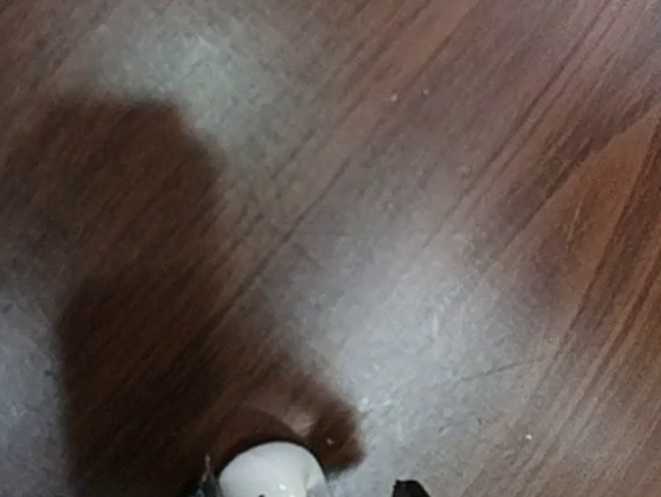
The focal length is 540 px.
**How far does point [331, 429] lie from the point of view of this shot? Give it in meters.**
The camera is 0.102 meters from point [331, 429].

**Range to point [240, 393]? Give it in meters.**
It's 0.095 meters away.

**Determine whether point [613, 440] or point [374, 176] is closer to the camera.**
Point [374, 176] is nearer the lens.

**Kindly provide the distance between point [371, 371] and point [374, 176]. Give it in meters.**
I get 0.037 meters.

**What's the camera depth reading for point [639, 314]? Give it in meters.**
That's 0.127 meters.

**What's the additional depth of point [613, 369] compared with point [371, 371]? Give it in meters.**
Approximately 0.025 meters.

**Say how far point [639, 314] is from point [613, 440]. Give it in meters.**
Looks like 0.038 meters.

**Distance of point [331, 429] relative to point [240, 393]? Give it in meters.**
Straight line: 0.020 meters.

